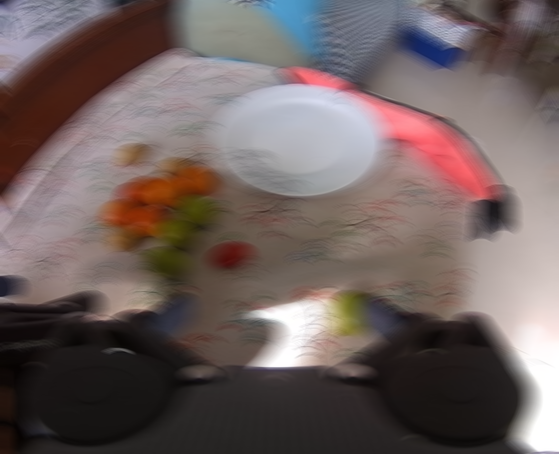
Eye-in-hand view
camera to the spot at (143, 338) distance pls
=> about 0.069 m
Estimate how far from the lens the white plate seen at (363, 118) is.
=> about 0.290 m
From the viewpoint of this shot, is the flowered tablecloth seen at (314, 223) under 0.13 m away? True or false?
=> false
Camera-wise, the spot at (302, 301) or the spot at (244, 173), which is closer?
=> the spot at (302, 301)
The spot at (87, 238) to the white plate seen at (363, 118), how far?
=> about 0.360 m
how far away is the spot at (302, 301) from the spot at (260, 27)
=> about 0.452 m
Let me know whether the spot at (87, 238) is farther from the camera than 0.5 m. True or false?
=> false
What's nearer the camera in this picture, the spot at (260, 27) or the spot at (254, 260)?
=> the spot at (254, 260)
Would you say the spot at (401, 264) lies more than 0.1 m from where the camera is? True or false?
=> true
